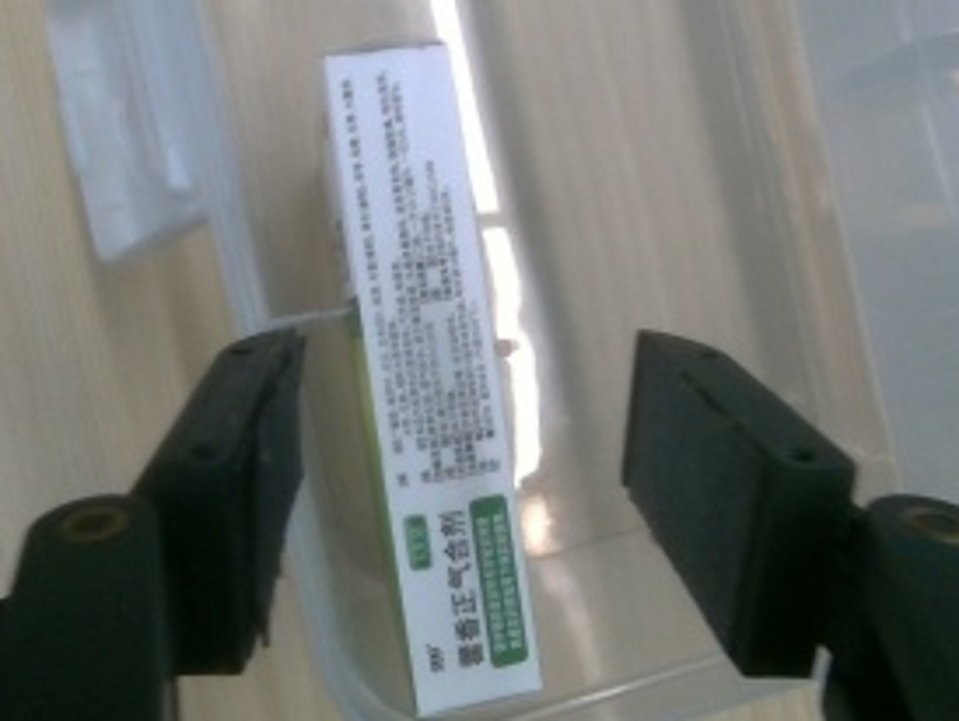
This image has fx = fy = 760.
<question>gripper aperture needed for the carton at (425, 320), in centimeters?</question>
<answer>About 2.8 centimeters</answer>
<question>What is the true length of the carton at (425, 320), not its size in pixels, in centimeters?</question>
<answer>About 13.7 centimeters</answer>
